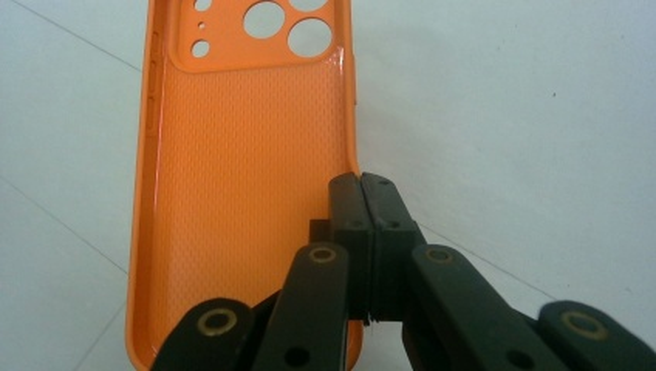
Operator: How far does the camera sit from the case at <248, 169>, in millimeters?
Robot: 149 millimeters
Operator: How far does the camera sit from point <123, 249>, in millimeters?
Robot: 166 millimeters
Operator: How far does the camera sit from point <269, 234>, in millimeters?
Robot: 139 millimeters
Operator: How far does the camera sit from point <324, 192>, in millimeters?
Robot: 140 millimeters
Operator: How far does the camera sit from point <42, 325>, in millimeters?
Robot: 158 millimeters
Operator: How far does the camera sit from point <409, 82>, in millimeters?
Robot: 183 millimeters
